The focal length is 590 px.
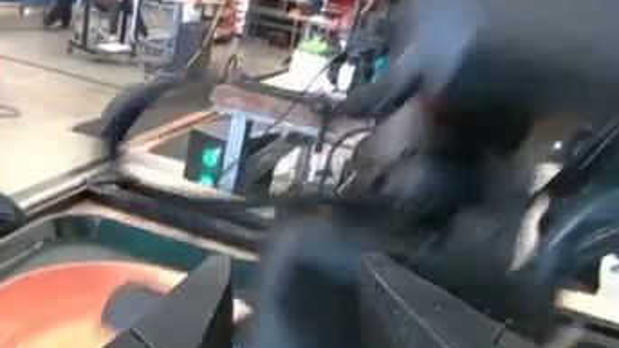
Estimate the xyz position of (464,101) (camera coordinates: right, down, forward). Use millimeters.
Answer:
(38, -18, 152)

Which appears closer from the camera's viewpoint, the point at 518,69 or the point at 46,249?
the point at 518,69

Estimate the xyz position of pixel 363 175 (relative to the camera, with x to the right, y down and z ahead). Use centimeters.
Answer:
(1.6, 0.1, 18.4)

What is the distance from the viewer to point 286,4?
5102 millimetres

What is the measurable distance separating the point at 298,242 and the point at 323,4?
17.081 feet

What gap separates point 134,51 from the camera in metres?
5.44

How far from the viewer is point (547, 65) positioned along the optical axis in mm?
127

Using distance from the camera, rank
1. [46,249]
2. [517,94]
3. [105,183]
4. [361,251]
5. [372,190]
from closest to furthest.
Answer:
[361,251] → [517,94] → [372,190] → [46,249] → [105,183]

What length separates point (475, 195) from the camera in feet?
0.57

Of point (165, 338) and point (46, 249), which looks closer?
point (165, 338)

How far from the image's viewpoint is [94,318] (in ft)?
1.68

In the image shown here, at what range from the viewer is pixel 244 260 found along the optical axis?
0.68 meters

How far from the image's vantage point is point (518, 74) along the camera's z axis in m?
0.13

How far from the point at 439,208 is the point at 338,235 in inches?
2.23

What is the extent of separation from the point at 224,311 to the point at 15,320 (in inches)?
17.92

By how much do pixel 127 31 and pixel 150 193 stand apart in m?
5.04

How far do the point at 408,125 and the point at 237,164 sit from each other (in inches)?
69.44

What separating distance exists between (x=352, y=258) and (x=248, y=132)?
181.6cm

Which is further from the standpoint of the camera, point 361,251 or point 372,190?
point 372,190

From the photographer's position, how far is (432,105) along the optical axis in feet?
0.53

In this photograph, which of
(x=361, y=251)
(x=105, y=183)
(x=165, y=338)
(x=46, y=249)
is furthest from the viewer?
(x=105, y=183)

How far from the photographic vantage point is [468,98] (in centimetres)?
15.0

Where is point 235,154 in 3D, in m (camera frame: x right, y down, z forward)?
(-0.246, -0.065, 1.906)
